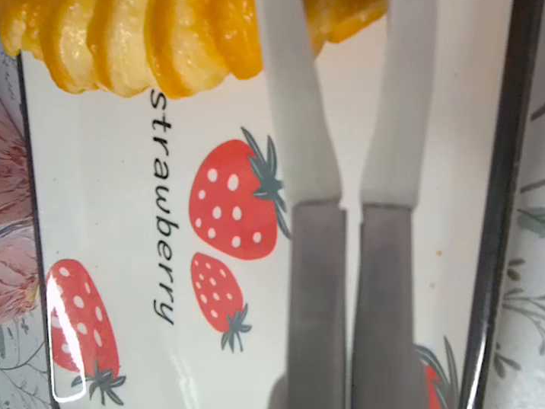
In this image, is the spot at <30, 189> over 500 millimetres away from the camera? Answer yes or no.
no
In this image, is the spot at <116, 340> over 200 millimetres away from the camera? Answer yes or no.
yes
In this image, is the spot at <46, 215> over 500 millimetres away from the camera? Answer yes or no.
no
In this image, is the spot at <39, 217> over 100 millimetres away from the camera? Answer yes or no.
yes
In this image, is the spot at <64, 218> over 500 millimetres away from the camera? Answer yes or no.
no
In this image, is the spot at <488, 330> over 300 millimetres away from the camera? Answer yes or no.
no
